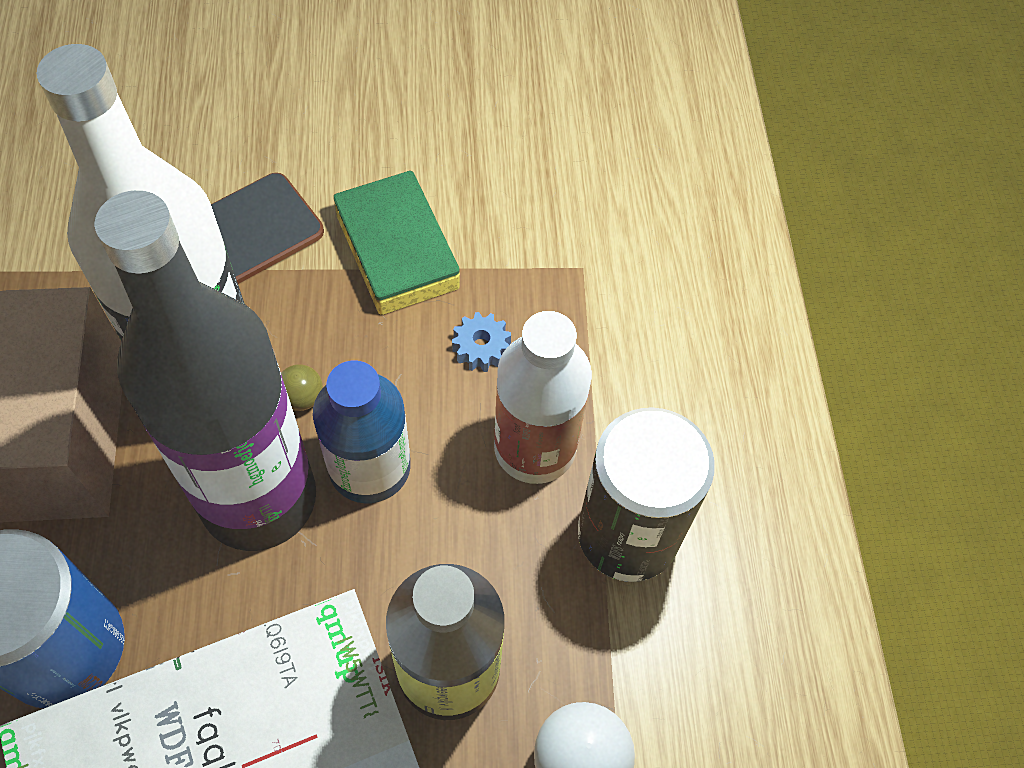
1. which of the bottle at (446, 640) and the point at (601, 561) does the camera see from farther away
the point at (601, 561)
2. Please report the distance between the lens and the point at (791, 181). Use inches.
~71.2 in
3. camera to the point at (568, 346) distance pls
Use inches.
~23.9 in
4. In this picture, how far from the camera is the can at (52, 624) (inches)?
~22.3 in
5. For this photo, is the point at (414, 272) or the point at (332, 745) closer to the camera?
the point at (332, 745)
6. What's the depth of the sponge at (396, 242) in this frame (inches)?
~30.8 in
7. Distance of the point at (638, 667) from the lens (inches)?
~26.7 in
